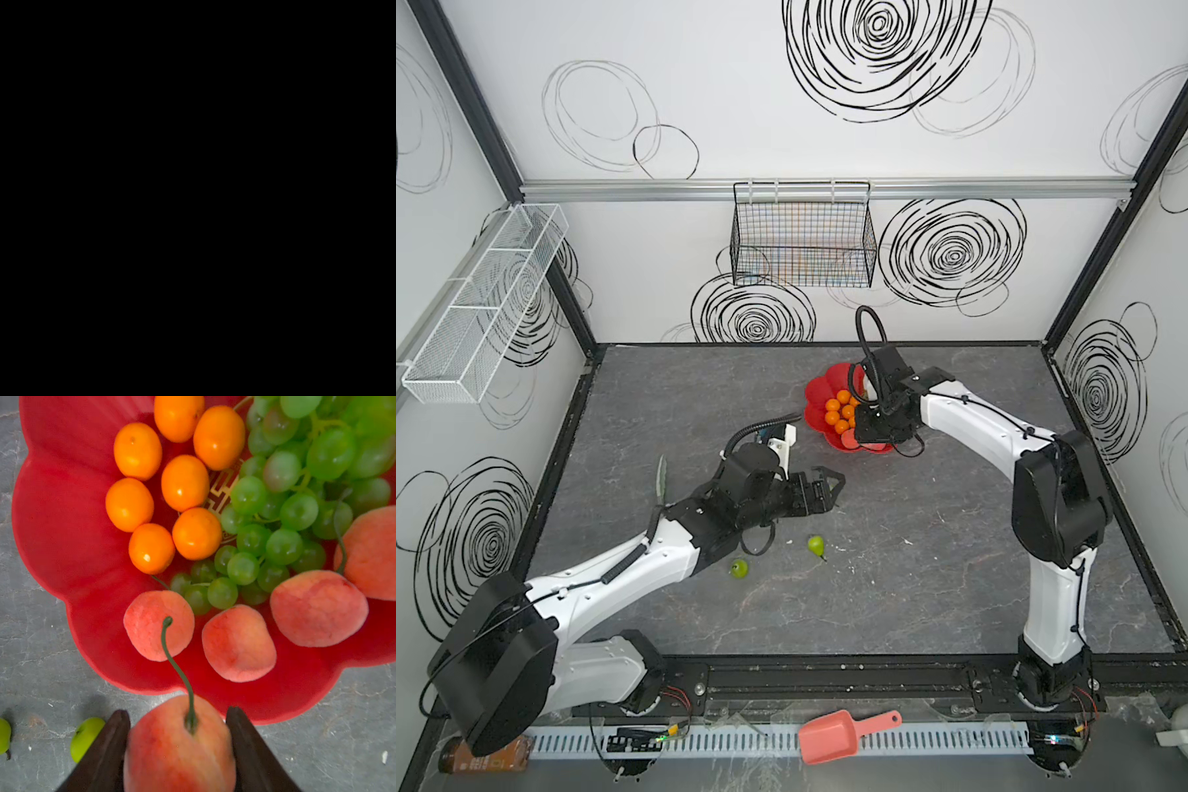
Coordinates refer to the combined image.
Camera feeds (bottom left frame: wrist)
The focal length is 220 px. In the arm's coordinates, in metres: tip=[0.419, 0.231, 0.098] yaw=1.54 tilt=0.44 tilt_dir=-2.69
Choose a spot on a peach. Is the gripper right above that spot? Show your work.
Peach: at (176, 753)
Where the gripper would land: (174, 720)
Offset right in the picture ≈ 0.006 m
Offset up in the picture ≈ 0.003 m
Picture right, in the arm's axes = (cos(yaw), sin(yaw)) = (cos(1.54), sin(1.54)) = (0.031, 1.000)
Picture up, in the arm's axes = (-sin(yaw), cos(yaw)) = (-1.000, 0.031)
Move = offset right × picture right + offset up × picture up = 0.006 × (0.031, 1.000) + 0.003 × (-1.000, 0.031) = (-0.003, 0.006) m
New position = tip + move = (0.419, 0.231) + (-0.003, 0.006) = (0.416, 0.237) m
Distance to move = √((-0.003)² + 0.006²) = 0.007 m
Lined up (within 0.02 m)? 0.007 < 0.02, so yes
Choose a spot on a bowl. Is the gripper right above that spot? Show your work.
Bowl: at (58, 540)
Where the gripper would land: (174, 720)
Offset right in the picture ≈ -0.087 m
Offset up in the picture ≈ 0.079 m
Picture right, in the arm's axes = (cos(yaw), sin(yaw)) = (cos(1.54), sin(1.54)) = (0.031, 1.000)
Picture up, in the arm's axes = (-sin(yaw), cos(yaw)) = (-1.000, 0.031)
Move = offset right × picture right + offset up × picture up = -0.087 × (0.031, 1.000) + 0.079 × (-1.000, 0.031) = (-0.082, -0.085) m
New position = tip + move = (0.419, 0.231) + (-0.082, -0.085) = (0.337, 0.146) m
Distance to move = √((-0.082)² + (-0.085)²) = 0.118 m
Lined up (within 0.02 m)? 0.118 ≥ 0.02, so no
